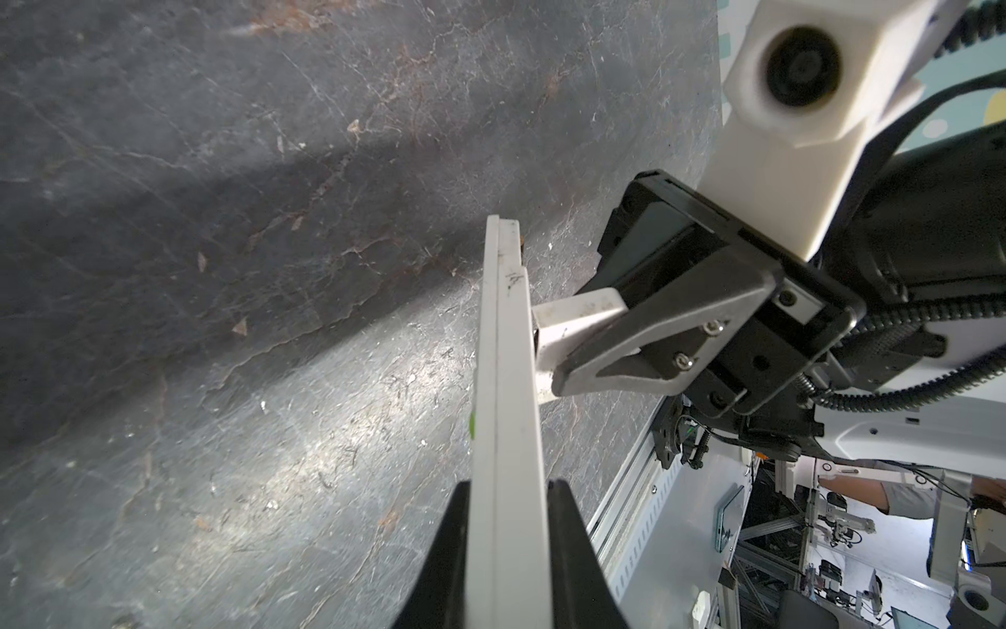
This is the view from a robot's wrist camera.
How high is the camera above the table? 0.16 m
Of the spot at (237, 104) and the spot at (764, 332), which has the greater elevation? The spot at (764, 332)
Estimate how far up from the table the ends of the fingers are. 0.10 m
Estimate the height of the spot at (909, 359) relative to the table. 0.18 m
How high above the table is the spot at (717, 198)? 0.11 m
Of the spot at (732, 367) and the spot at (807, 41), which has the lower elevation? The spot at (732, 367)
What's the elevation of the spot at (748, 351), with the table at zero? 0.13 m
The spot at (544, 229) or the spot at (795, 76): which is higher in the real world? The spot at (795, 76)
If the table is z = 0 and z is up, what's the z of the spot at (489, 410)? 0.10 m
